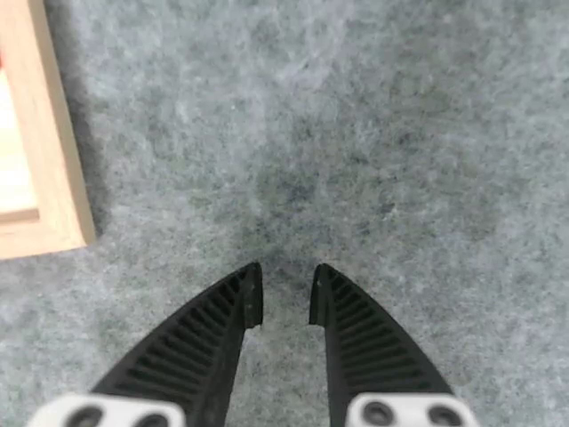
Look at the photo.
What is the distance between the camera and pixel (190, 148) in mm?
Its depth is about 119 millimeters.
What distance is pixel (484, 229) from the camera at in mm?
Roughly 128 millimeters from the viewpoint.
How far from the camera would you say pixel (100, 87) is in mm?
115 millimeters from the camera.
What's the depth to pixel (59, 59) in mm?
That's 114 millimeters.
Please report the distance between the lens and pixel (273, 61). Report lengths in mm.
Around 116 millimeters.
